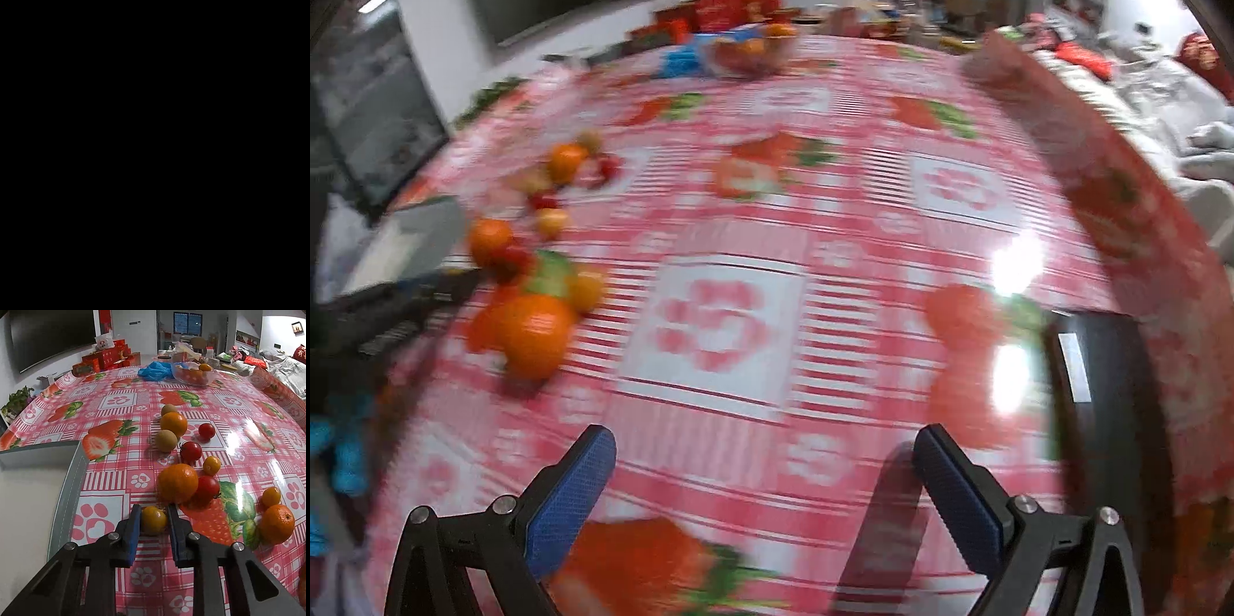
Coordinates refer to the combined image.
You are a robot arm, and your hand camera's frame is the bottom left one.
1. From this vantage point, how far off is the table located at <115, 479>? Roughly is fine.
Close to 15 cm.
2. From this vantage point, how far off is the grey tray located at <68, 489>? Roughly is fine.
Close to 11 cm.
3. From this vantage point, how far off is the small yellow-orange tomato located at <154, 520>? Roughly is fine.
Close to 10 cm.
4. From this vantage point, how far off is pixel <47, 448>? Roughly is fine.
Close to 15 cm.
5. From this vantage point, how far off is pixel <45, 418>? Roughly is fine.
Close to 27 cm.
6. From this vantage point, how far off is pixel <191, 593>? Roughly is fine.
Close to 8 cm.
